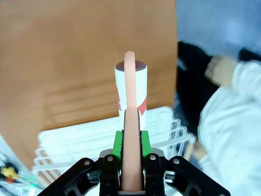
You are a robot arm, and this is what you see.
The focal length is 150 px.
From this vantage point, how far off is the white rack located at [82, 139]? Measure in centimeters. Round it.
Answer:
43 centimeters.
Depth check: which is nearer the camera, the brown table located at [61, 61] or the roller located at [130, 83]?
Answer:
The roller.
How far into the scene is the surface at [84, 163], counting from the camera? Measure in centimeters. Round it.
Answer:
9 centimeters.
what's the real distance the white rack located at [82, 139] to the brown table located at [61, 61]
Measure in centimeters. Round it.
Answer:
24 centimeters.
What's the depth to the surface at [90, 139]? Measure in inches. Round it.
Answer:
17 inches.
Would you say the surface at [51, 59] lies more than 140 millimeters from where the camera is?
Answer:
Yes.
